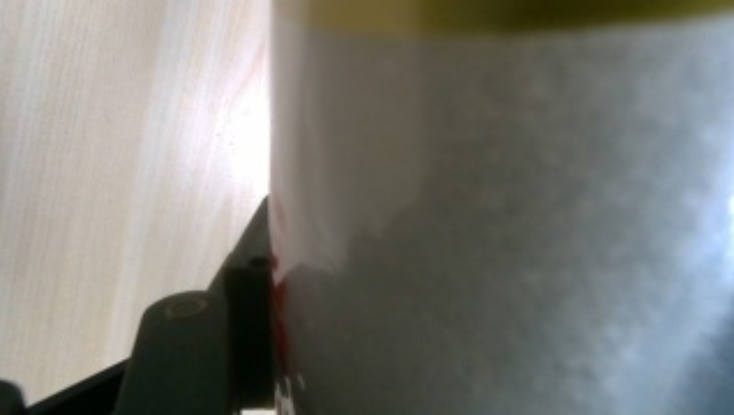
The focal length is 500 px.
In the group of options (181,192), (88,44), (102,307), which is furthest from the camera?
(181,192)

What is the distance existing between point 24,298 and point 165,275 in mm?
65

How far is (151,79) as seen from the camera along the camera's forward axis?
8.09 inches

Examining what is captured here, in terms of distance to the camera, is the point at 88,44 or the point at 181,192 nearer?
the point at 88,44

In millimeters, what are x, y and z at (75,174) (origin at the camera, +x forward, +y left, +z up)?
(182, 106, 12)

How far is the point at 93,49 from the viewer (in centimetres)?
17.9

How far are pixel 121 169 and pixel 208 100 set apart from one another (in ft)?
0.19

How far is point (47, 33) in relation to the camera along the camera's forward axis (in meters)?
0.16

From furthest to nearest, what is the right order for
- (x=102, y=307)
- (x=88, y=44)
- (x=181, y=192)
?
(x=181, y=192) → (x=102, y=307) → (x=88, y=44)

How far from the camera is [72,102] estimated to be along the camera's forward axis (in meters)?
0.18

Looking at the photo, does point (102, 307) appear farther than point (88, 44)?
Yes

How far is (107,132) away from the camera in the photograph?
0.19m

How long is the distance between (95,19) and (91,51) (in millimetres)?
12

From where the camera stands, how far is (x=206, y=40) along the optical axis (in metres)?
0.23

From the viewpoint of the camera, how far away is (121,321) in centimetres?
21.4

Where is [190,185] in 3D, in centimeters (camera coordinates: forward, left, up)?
(23.7, 8.3, 1.1)

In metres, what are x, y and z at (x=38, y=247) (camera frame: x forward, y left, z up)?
(0.174, 0.114, -0.014)

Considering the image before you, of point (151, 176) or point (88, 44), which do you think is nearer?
point (88, 44)

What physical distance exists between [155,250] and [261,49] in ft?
0.39

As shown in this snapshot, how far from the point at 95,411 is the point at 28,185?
134mm

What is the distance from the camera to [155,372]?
58 mm

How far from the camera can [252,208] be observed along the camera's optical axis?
28.7 cm

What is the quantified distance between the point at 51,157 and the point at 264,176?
12.8 centimetres
